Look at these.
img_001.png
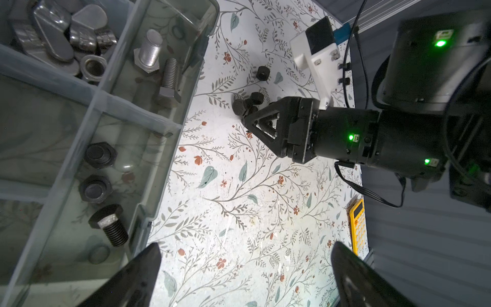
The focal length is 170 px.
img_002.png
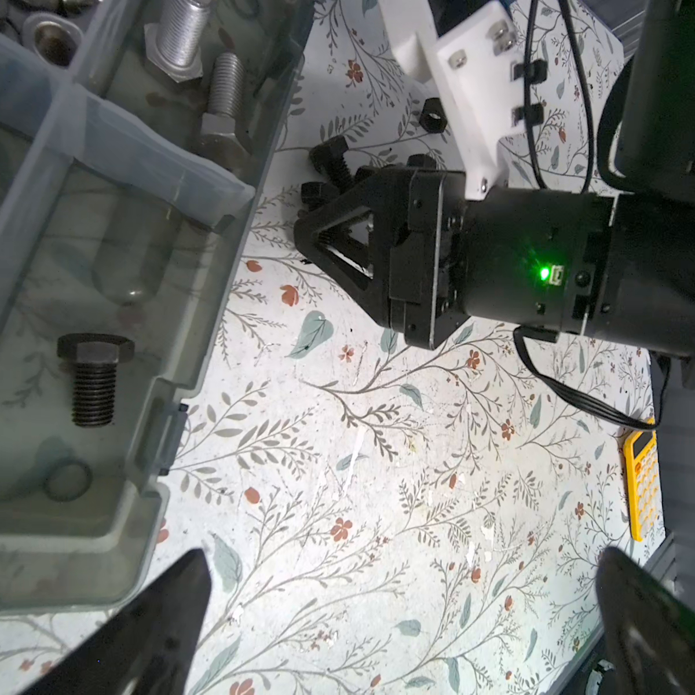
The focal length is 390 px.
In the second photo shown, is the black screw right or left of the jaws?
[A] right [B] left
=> [B] left
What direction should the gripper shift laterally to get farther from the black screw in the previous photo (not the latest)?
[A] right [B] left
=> [A] right
